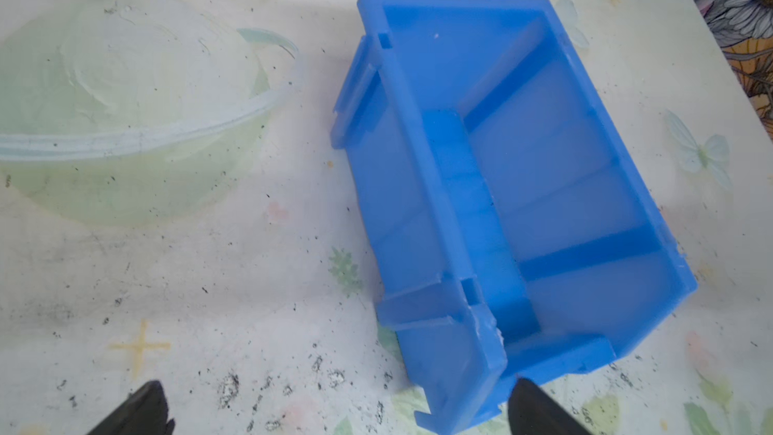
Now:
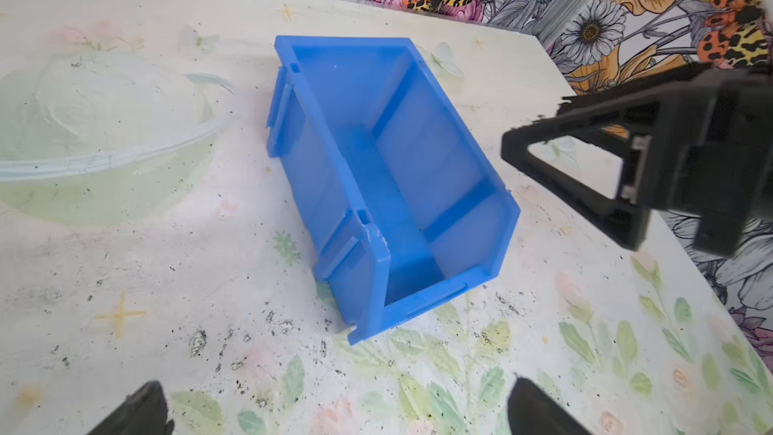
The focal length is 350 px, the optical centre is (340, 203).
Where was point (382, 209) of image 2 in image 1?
[470, 231]
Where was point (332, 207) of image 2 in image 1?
[418, 250]
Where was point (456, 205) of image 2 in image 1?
[580, 248]
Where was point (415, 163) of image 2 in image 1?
[524, 175]
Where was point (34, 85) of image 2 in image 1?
[60, 35]
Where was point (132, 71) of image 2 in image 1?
[175, 22]
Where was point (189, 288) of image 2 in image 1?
[223, 317]
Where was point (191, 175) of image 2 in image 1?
[237, 166]
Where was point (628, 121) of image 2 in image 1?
moved
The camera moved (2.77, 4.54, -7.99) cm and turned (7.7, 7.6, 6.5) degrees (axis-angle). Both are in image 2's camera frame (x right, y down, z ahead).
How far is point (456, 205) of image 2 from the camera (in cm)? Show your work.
Match in image 1: (580, 248)
Lens distortion: small
With the camera's turn undone = (580, 248) rotated by (-7.7, -7.6, -6.5) degrees = (527, 268)
Shift in x = 527 - 456 = 71 px
Pixels from centre = 527 - 340 = 187 px
Depth = (focal length * move right - pixels from centre * move ahead) / shift = (350 * 2.77 - 187 * (-7.99)) / 71 = (969.5 - (-1494.13)) / 71 = 2463.63 / 71 = 34.7 cm
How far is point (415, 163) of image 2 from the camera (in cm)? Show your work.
Match in image 1: (524, 175)
Lens distortion: small
With the camera's turn undone = (524, 175) rotated by (-7.7, -7.6, -6.5) degrees = (466, 205)
Shift in x = 466 - 415 = 51 px
Pixels from centre = 466 - 340 = 126 px
Depth = (focal length * move right - pixels from centre * move ahead) / shift = (350 * 2.77 - 126 * (-7.99)) / 51 = (969.5 - (-1006.74)) / 51 = 1976.24 / 51 = 38.7 cm
